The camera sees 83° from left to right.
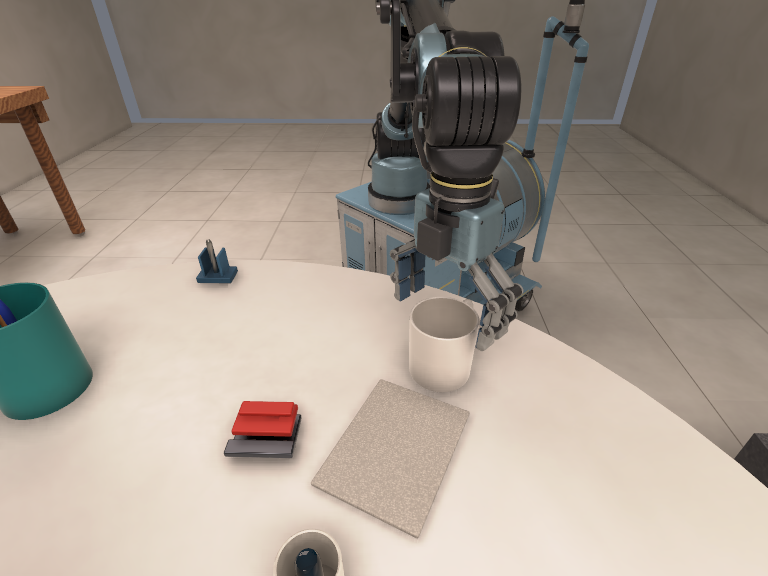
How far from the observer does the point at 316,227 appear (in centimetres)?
257.9

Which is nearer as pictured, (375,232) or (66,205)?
(375,232)

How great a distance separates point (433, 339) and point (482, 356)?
137 millimetres

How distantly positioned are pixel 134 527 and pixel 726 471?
602 mm

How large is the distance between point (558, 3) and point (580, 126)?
1135 millimetres

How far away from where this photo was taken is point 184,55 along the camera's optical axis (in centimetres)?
437.3

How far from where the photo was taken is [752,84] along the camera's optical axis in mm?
2707

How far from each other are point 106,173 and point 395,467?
3.763 metres

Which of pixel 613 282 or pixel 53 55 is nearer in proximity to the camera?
pixel 613 282

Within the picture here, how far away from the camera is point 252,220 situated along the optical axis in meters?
2.660

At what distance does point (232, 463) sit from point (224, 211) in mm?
2549

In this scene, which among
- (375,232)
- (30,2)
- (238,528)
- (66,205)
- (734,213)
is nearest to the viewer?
(238,528)

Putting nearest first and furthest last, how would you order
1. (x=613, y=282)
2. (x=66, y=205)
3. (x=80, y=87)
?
(x=613, y=282) < (x=66, y=205) < (x=80, y=87)

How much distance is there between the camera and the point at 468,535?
1.326 feet

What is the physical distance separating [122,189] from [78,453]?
3.141 m

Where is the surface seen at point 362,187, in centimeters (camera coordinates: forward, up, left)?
(150.3, 35.0, 7.5)

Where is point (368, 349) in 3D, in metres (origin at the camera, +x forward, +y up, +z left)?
(0.611, -0.087, 0.022)

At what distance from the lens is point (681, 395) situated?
1.514 m

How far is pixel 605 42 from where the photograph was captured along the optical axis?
4196 millimetres

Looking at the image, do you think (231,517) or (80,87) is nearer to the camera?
(231,517)

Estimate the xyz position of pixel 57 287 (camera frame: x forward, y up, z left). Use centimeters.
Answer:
(74.1, 0.1, 56.0)

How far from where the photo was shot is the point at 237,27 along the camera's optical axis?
4218 millimetres

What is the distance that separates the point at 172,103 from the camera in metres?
4.642
